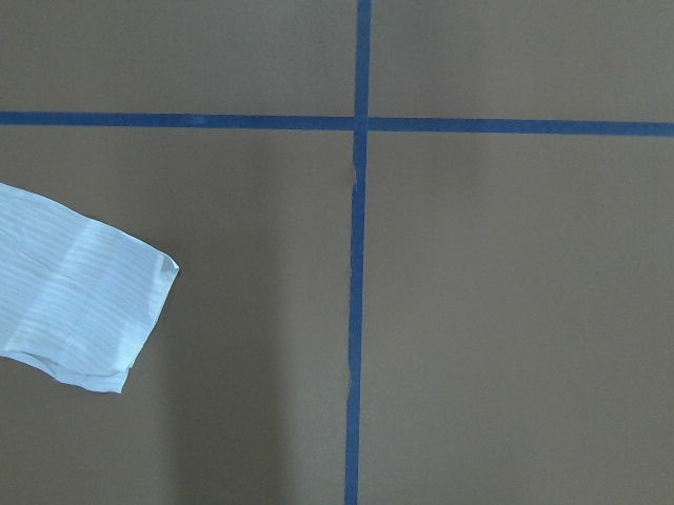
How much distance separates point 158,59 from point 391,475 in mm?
354

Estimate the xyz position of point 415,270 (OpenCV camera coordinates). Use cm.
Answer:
(5.7, 1.5, 36.1)

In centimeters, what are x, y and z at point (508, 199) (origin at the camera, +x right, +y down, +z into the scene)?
(12.5, -3.8, 35.9)

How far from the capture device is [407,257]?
361 mm

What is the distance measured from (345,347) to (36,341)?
23.2 cm

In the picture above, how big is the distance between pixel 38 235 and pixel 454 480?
0.361 meters

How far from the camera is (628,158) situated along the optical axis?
357 mm

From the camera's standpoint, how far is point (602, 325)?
1.186 ft

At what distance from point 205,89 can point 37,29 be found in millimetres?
132

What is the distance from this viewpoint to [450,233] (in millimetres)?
360

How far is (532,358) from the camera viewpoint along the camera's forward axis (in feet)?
1.191

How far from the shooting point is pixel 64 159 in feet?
1.183

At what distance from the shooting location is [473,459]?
1.200 feet

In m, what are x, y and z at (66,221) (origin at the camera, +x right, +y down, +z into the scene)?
(-0.202, -0.022, 0.361)

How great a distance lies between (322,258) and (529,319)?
0.525ft

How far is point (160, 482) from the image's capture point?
0.368 metres

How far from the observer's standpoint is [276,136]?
35.8cm

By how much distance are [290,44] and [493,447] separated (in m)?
0.335
